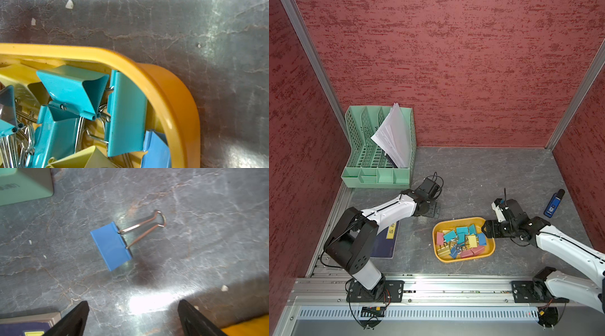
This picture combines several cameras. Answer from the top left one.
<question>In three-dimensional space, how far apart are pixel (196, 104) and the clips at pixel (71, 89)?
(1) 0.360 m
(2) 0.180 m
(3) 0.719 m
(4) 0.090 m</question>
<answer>4</answer>
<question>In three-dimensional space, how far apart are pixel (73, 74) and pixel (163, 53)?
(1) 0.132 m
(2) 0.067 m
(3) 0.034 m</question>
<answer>2</answer>
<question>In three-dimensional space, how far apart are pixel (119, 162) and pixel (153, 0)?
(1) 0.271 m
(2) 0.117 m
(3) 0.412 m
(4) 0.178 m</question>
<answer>2</answer>
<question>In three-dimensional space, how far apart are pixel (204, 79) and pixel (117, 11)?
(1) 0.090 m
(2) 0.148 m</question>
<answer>1</answer>
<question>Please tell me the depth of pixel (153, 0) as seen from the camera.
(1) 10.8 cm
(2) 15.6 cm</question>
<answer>2</answer>
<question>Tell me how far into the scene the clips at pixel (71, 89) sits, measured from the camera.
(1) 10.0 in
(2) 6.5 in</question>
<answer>2</answer>
